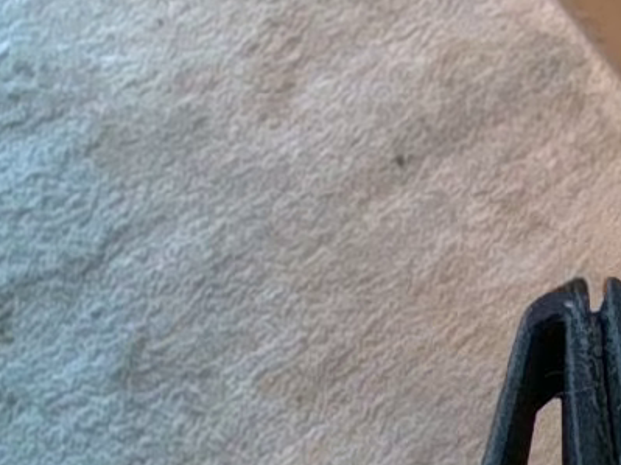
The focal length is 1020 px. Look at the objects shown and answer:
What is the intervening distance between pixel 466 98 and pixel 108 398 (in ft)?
1.16

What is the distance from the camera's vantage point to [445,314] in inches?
29.55

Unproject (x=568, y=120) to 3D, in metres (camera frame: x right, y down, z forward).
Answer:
(0.204, -0.088, 0.799)

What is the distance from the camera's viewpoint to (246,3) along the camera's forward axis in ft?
2.90

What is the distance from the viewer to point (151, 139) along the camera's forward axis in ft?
2.77

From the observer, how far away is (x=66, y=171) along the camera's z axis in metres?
0.84

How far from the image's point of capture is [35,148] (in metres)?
0.86

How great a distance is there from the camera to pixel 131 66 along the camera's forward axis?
0.88m

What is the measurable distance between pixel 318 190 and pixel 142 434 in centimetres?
22.4

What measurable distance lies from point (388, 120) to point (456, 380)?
0.22 m

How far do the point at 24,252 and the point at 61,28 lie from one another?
0.19 metres

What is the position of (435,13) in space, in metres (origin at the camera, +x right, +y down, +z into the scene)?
(0.104, -0.176, 0.855)

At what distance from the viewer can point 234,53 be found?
2.842 feet

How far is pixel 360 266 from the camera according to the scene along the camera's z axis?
2.549 ft

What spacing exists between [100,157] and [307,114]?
0.531 feet

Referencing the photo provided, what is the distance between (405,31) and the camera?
33.56 inches

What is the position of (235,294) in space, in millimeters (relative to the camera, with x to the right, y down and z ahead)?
(-52, 48, 783)

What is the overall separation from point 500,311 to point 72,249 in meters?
0.33
